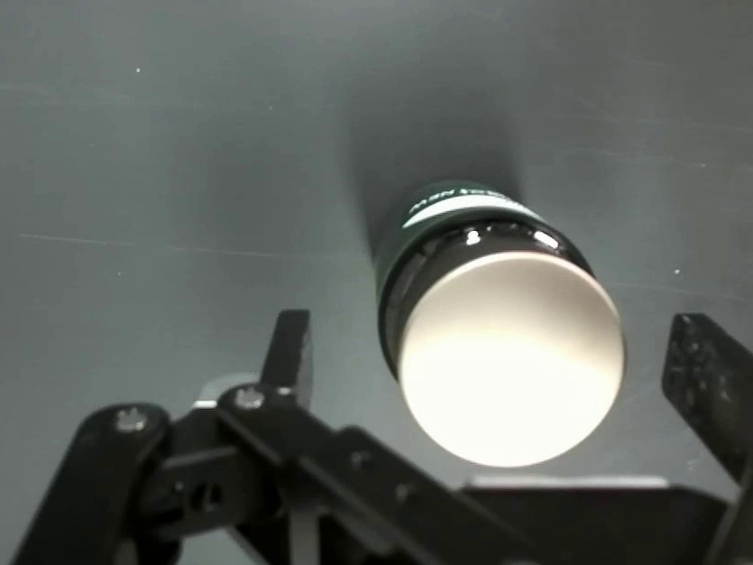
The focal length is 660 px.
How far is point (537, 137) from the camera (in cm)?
25.9
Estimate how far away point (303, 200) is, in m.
0.265
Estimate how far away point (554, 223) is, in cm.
26.8
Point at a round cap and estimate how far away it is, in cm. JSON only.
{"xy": [512, 355], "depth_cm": 15.9}
